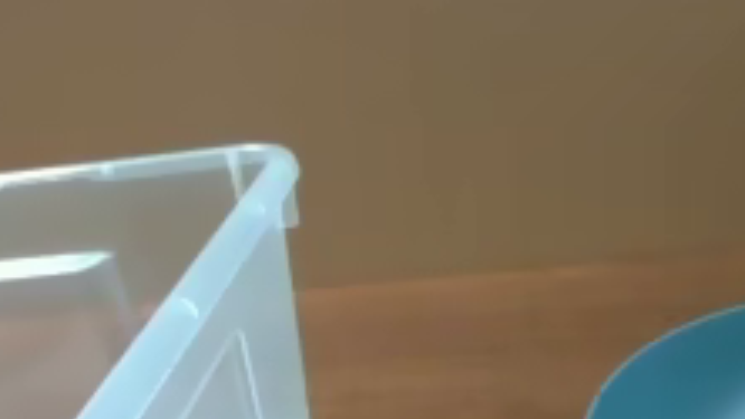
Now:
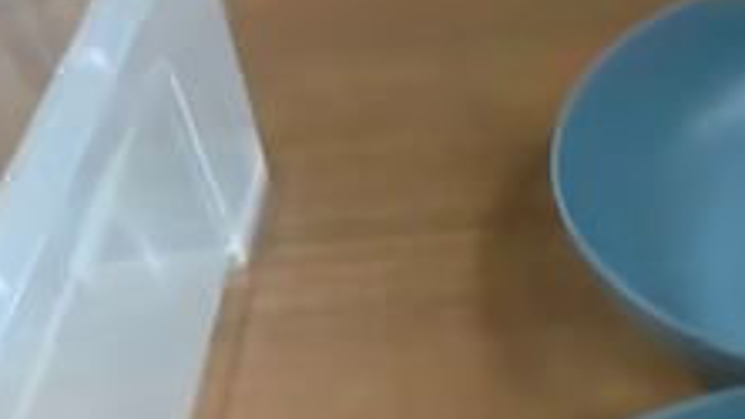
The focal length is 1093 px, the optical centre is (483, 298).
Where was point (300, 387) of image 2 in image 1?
out of view
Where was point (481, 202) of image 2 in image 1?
out of view
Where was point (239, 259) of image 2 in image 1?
out of view
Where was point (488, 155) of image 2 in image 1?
out of view
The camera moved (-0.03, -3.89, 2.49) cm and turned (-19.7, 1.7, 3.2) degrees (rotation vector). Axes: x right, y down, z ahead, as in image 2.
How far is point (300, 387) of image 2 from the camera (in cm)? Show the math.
In image 1: out of view, so can't triangulate
Estimated depth ~ 36.4 cm
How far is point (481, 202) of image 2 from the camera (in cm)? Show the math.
In image 1: out of view, so can't triangulate
Estimated depth ~ 41.4 cm
